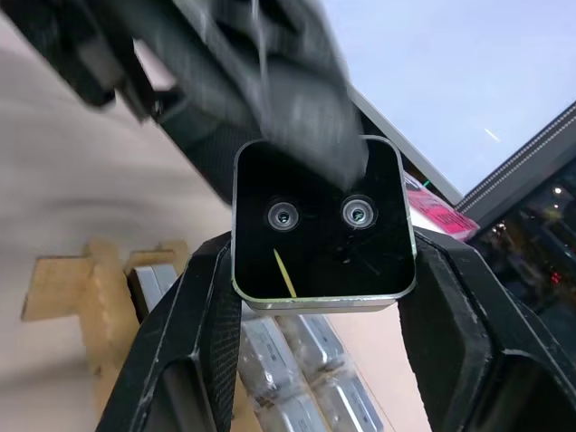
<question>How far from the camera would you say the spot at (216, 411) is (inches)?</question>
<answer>2.6 in</answer>
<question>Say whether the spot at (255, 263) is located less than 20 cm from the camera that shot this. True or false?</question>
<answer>True</answer>
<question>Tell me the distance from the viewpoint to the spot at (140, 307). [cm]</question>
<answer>17.1 cm</answer>
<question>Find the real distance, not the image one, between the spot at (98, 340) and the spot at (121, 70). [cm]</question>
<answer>12.6 cm</answer>
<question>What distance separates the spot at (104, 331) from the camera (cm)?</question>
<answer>16.1 cm</answer>
